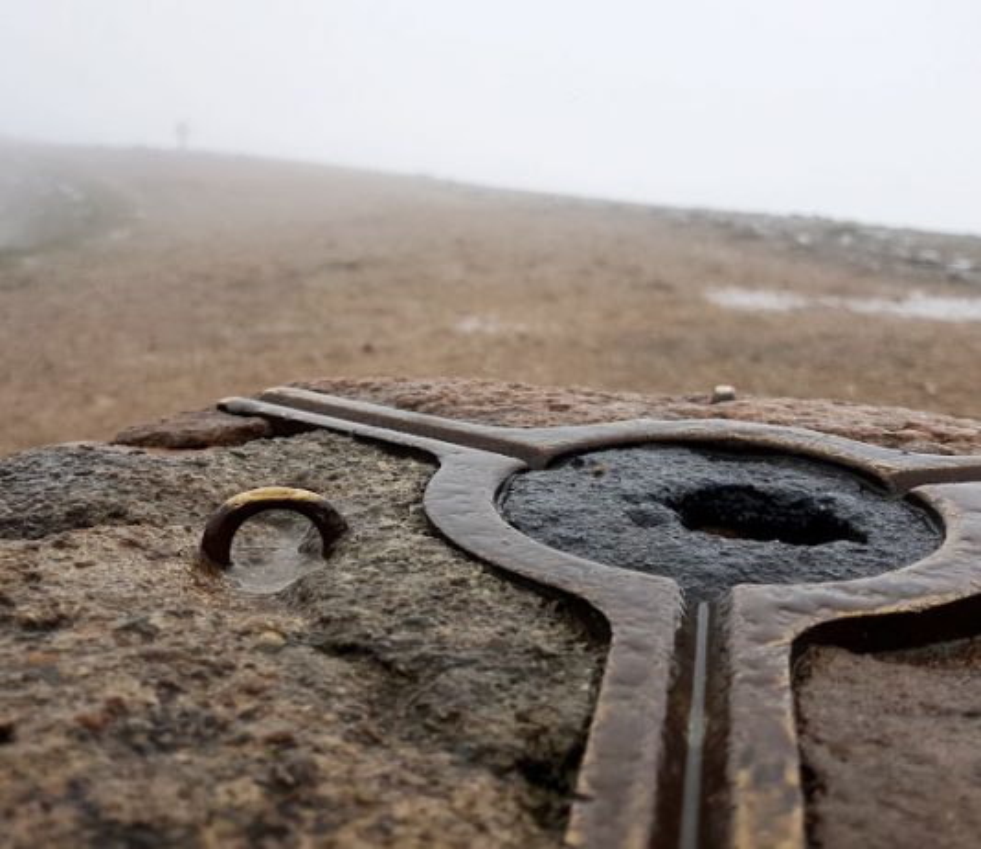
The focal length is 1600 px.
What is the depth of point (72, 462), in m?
0.721
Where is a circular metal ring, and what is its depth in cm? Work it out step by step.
Pixel: (261, 504)
Opposite edges: (204, 532), (333, 508)
Apparent size = √((333 - 204)² + (532 - 508)²) = 131 px
Actual size ≈ 5.1 cm
Depth = focal length × actual size / apparent size = 1600 × 5.1 / 131 = 62.3 cm
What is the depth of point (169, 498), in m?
0.693
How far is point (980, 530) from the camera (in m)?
0.630
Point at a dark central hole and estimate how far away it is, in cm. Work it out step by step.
Pixel: (763, 517)
Opposite edges: (671, 504), (866, 537)
Apparent size = √((866 - 671)² + (537 - 504)²) = 198 px
Actual size ≈ 8.6 cm
Depth = focal length × actual size / apparent size = 1600 × 8.6 / 198 = 69.5 cm
